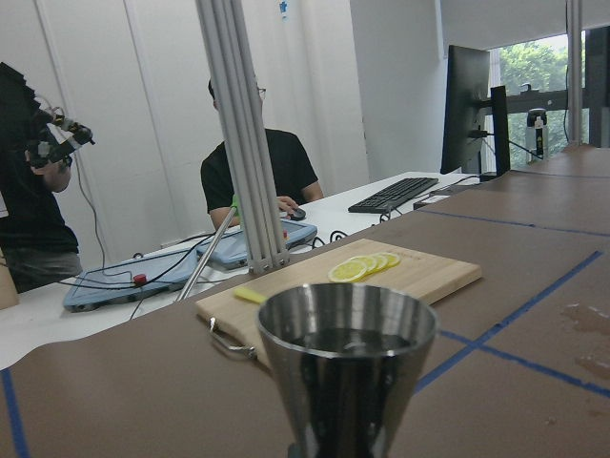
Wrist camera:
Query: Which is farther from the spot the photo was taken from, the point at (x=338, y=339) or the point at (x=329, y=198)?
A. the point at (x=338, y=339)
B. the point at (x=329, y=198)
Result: B
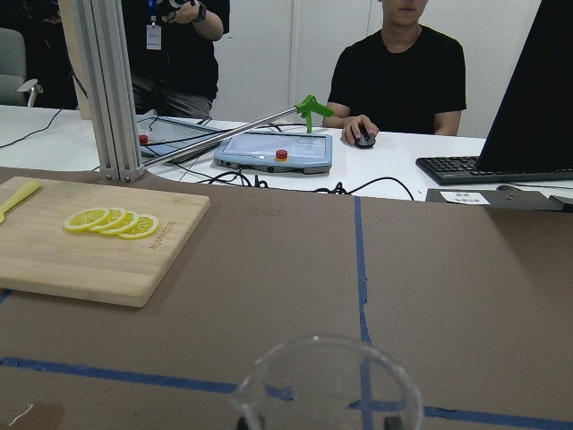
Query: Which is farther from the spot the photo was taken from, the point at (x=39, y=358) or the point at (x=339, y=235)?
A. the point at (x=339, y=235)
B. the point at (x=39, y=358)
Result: A
